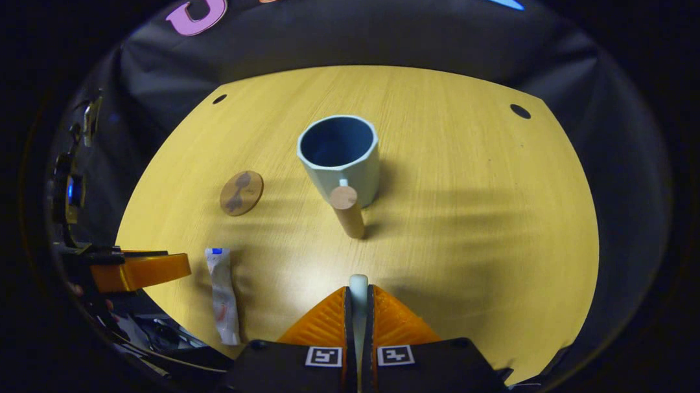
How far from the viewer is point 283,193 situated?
11.38 inches

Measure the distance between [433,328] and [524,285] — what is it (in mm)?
138

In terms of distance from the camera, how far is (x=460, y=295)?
0.187 meters

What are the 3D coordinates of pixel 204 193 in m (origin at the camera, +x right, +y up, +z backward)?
(-0.267, 0.010, -0.313)

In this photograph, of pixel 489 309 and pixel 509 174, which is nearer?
pixel 489 309

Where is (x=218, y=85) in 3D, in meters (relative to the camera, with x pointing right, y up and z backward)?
(-0.501, 0.481, -0.553)

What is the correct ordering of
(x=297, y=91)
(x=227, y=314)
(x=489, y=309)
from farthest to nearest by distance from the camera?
1. (x=297, y=91)
2. (x=227, y=314)
3. (x=489, y=309)

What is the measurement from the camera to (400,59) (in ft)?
1.374

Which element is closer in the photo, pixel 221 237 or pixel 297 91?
pixel 221 237

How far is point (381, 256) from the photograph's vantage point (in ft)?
0.746

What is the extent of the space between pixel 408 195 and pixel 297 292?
0.196m

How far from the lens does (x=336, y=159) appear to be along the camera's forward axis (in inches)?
10.43

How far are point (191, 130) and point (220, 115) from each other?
0.366 ft

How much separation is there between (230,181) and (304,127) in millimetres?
169

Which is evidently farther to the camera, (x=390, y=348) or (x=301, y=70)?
(x=301, y=70)

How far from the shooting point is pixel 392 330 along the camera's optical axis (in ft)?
0.259

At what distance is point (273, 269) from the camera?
23.6cm

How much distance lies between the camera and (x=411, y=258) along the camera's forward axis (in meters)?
0.221

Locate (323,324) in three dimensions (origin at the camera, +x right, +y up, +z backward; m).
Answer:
(-0.014, -0.074, -0.088)

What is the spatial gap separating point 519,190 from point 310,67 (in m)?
0.616

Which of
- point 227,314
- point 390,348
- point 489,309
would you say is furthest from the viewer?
point 227,314

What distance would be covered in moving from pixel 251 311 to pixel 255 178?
0.226 m

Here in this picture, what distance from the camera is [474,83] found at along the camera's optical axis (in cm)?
37.6
